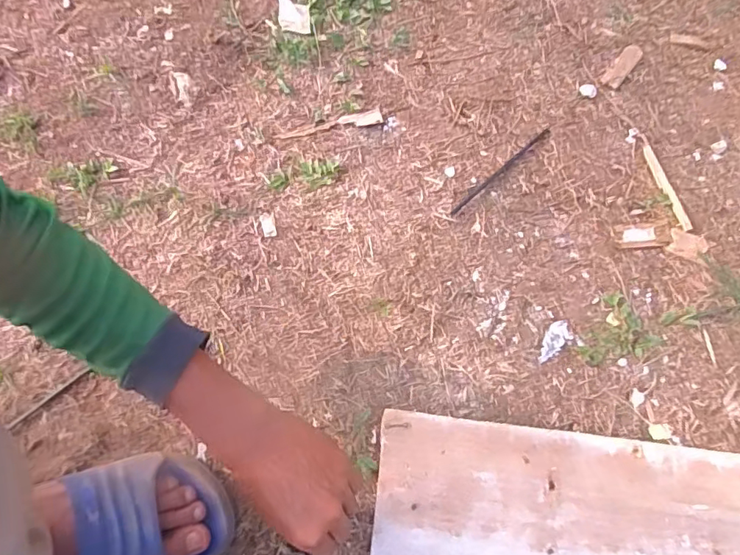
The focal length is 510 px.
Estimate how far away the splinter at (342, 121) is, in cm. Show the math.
Edge pixels: (276, 139), (381, 114)
Actual span ≈ 14.6 cm
Span in pixels = √((381 − 276)² + (139 − 114)²) = 108 px
Distance from the camera = focal length × actual span / span in pixels = 510 × 14.6 / 108 = 68.9 cm
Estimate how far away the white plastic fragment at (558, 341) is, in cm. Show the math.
Edge pixels: (538, 360), (571, 331)
Actual span ≈ 5.0 cm
Span in pixels = √((571 − 538)² + (360 − 331)²) = 44 px
Distance from the camera = focal length × actual span / span in pixels = 510 × 5.0 / 44 = 58.0 cm
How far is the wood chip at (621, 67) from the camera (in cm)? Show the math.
Edge pixels: (638, 46), (606, 86)
Actual span ≈ 7.1 cm
Span in pixels = √((638 − 606)² + (86 − 46)²) = 51 px
Distance from the camera = focal length × actual span / span in pixels = 510 × 7.1 / 51 = 71.0 cm
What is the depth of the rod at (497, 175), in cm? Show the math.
Edge pixels: (449, 214), (549, 129)
Actual span ≈ 16.8 cm
Span in pixels = √((549 − 449)² + (214 − 129)²) = 131 px
Distance from the camera = focal length × actual span / span in pixels = 510 × 16.8 / 131 = 65.4 cm
